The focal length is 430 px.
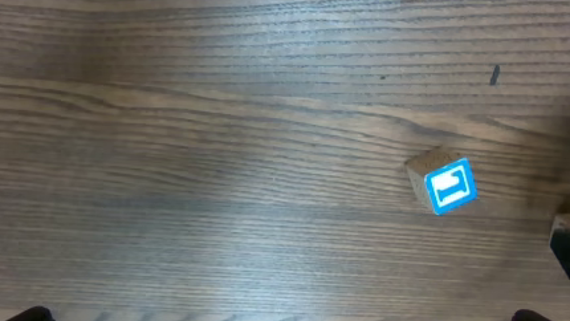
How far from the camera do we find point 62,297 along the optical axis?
29.4 cm

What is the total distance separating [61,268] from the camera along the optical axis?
28.8 centimetres

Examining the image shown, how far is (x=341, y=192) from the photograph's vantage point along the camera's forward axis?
302mm

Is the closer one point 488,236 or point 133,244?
point 133,244

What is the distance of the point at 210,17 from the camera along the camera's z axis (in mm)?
259

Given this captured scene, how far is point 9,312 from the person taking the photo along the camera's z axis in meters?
0.29

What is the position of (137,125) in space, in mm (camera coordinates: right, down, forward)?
(-93, -22, 269)

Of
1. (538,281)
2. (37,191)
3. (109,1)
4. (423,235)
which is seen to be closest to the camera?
(109,1)

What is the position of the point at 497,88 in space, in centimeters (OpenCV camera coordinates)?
(14.4, -4.9, 29.6)

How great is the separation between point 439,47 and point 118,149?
216 mm

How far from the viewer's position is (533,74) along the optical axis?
0.30 meters

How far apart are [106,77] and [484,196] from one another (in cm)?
27.2

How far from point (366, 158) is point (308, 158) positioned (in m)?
0.04

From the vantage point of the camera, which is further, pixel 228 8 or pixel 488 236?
pixel 488 236

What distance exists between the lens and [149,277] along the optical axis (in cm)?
29.9

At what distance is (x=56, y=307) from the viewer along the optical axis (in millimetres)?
295

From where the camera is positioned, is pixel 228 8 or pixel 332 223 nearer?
pixel 228 8

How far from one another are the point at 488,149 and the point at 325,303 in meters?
0.16

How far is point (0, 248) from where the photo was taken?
0.28m

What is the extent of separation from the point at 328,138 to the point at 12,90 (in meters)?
0.20

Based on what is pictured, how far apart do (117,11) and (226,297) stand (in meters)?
0.20

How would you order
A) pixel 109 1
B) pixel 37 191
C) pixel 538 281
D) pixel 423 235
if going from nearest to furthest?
pixel 109 1 → pixel 37 191 → pixel 423 235 → pixel 538 281

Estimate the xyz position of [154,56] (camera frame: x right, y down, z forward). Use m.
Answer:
(-0.079, -0.063, 0.260)
